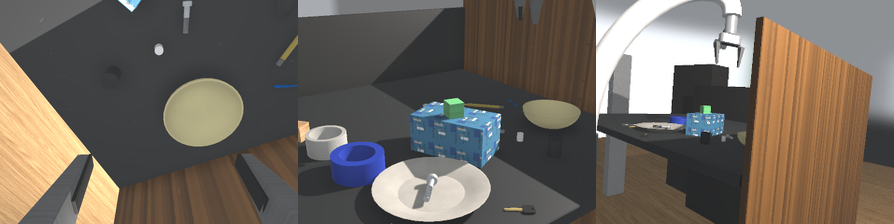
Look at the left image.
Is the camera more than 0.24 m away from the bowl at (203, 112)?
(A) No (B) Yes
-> B
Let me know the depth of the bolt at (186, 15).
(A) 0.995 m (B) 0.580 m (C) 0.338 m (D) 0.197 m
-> C
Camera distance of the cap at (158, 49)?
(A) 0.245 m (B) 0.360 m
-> B
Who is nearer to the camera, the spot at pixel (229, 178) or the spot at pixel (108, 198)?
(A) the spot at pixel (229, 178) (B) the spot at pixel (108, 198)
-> A
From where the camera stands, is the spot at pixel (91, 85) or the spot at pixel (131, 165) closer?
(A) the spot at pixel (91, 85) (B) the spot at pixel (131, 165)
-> A
